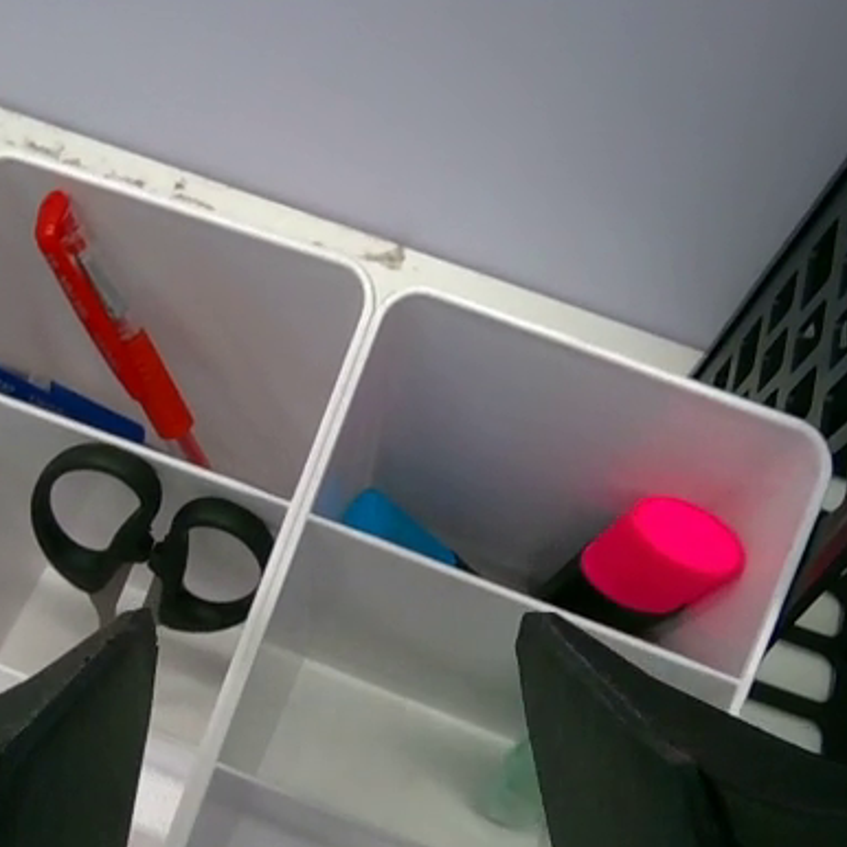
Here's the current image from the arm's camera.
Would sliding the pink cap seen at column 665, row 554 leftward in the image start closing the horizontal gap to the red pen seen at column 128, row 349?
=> yes
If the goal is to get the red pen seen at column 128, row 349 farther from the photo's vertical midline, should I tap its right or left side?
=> right
